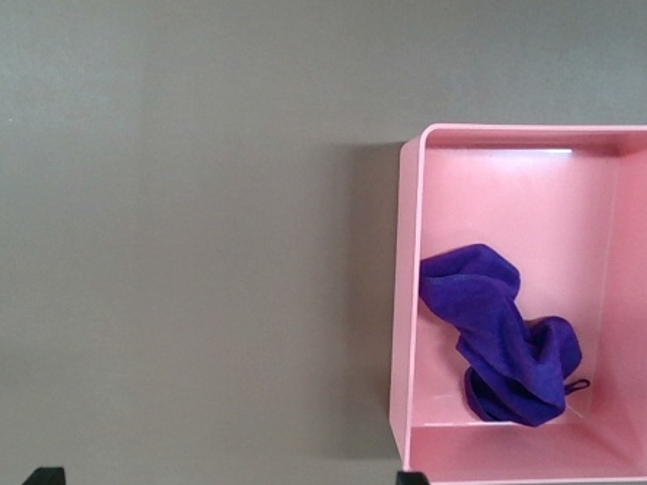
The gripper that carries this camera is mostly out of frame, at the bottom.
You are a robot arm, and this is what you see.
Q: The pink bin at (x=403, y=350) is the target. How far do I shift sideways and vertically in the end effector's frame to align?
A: 5.3 inches right, 1.9 inches down
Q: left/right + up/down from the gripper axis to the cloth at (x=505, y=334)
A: 9.1 inches right, 1.3 inches down
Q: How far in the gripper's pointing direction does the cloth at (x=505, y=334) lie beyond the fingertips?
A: ~14.2 inches
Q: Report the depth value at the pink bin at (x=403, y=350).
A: ~20.8 inches
